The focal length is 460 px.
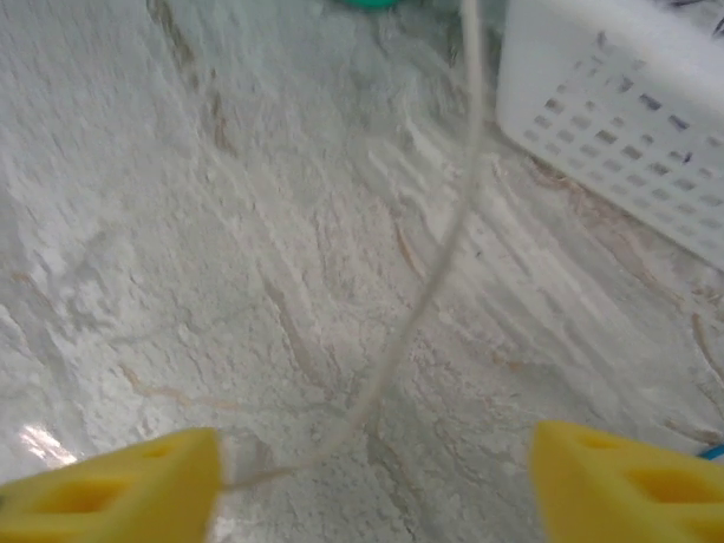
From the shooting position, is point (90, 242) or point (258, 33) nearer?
point (90, 242)

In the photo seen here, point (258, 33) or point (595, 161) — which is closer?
point (595, 161)

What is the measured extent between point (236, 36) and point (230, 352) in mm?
150

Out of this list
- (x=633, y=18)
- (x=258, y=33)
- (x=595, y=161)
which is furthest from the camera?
(x=258, y=33)

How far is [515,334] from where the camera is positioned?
0.613ft

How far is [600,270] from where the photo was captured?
7.81 inches

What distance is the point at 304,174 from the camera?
20.0 centimetres

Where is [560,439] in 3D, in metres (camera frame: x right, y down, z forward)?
(0.035, 0.030, 0.081)

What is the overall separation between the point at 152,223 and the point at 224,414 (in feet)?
0.270

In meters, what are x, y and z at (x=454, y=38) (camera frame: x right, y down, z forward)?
(0.046, -0.117, 0.230)

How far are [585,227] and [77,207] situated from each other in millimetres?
216

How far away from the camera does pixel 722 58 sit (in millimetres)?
101

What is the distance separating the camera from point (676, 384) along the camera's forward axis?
0.186 metres

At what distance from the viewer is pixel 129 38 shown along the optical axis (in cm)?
21.4

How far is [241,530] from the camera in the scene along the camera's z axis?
158 millimetres

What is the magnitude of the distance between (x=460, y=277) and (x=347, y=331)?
2.04 inches

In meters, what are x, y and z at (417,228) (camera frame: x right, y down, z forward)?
(0.024, -0.018, 0.197)

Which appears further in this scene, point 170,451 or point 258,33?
point 258,33

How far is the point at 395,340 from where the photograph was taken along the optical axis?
182 millimetres

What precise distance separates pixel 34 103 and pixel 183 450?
19.3 cm

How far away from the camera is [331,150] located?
205 mm

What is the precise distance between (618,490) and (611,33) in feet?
0.319

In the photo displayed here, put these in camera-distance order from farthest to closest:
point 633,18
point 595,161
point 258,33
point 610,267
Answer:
point 258,33 → point 610,267 → point 595,161 → point 633,18
